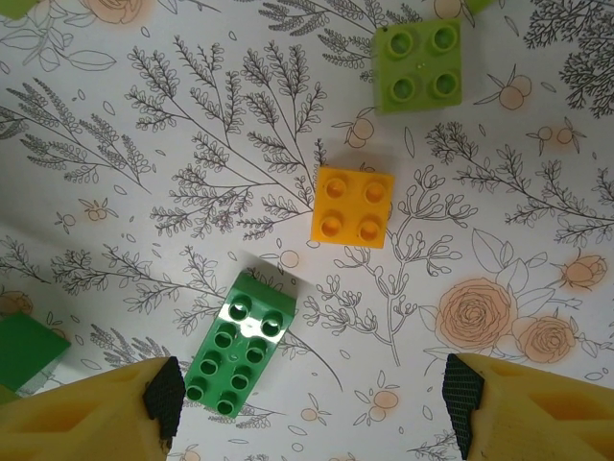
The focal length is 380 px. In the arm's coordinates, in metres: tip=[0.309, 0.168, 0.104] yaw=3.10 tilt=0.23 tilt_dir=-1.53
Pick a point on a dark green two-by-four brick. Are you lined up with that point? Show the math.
Dark green two-by-four brick: pixel (238, 355)
Going straight down, the gripper lands at: (314, 264)
Offset right in the picture ~ -0.035 m
Offset up in the picture ~ -0.039 m
Picture right, in the arm's axes = (cos(yaw), sin(yaw)) = (cos(3.10), sin(3.10)) = (-0.999, 0.042)
Picture up, in the arm's axes = (-sin(yaw), cos(yaw)) = (-0.042, -0.999)
Move = offset right * picture right + offset up * picture up = -0.035 * (-0.999, 0.042) + (-0.039) * (-0.042, -0.999) = (0.037, 0.037) m
Target = tip + move = (0.309, 0.168) + (0.037, 0.037) = (0.346, 0.205) m
Distance to move = sqrt(0.037**2 + 0.037**2) = 0.052 m
Lined up (within 0.02 m)? 0.052 >= 0.02, so no
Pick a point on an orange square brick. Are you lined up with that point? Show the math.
Orange square brick: pixel (355, 205)
Going straight down, the gripper lands at: (314, 264)
Offset right in the picture ~ 0.018 m
Offset up in the picture ~ 0.032 m
Picture right, in the arm's axes = (cos(yaw), sin(yaw)) = (cos(3.10), sin(3.10)) = (-0.999, 0.042)
Picture up, in the arm's axes = (-sin(yaw), cos(yaw)) = (-0.042, -0.999)
Move = offset right * picture right + offset up * picture up = 0.018 * (-0.999, 0.042) + 0.032 * (-0.042, -0.999) = (-0.019, -0.031) m
Target = tip + move = (0.309, 0.168) + (-0.019, -0.031) = (0.290, 0.137) m
Distance to move = sqrt((-0.019)**2 + (-0.031)**2) = 0.036 m
Lined up (within 0.02 m)? 0.036 >= 0.02, so no
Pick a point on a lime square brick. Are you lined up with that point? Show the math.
Lime square brick: pixel (417, 62)
Going straight down, the gripper lands at: (314, 264)
Offset right in the picture ~ 0.040 m
Offset up in the picture ~ 0.087 m
Picture right, in the arm's axes = (cos(yaw), sin(yaw)) = (cos(3.10), sin(3.10)) = (-0.999, 0.042)
Picture up, in the arm's axes = (-sin(yaw), cos(yaw)) = (-0.042, -0.999)
Move = offset right * picture right + offset up * picture up = 0.040 * (-0.999, 0.042) + 0.087 * (-0.042, -0.999) = (-0.044, -0.085) m
Target = tip + move = (0.309, 0.168) + (-0.044, -0.085) = (0.265, 0.083) m
Distance to move = sqrt((-0.044)**2 + (-0.085)**2) = 0.096 m
Lined up (within 0.02 m)? 0.096 >= 0.02, so no
